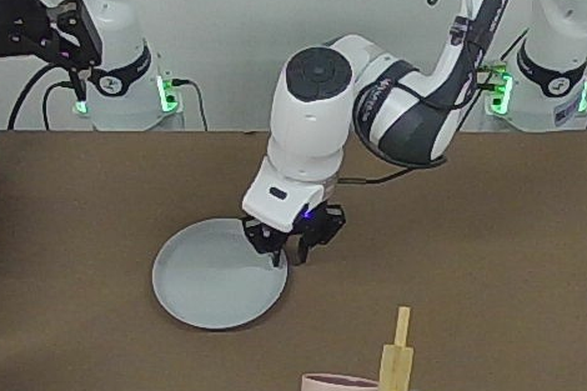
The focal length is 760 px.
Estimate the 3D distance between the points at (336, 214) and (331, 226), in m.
0.018
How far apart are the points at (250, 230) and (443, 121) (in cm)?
29.5
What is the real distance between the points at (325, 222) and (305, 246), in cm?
4.8
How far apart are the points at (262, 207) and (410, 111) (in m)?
0.199
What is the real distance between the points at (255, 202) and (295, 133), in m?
0.107
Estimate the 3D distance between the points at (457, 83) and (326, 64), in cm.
14.8
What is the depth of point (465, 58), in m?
0.830
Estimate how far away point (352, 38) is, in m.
0.877
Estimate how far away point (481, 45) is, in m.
0.839
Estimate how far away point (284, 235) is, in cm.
100.9
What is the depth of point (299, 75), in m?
0.789
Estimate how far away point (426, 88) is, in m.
0.840
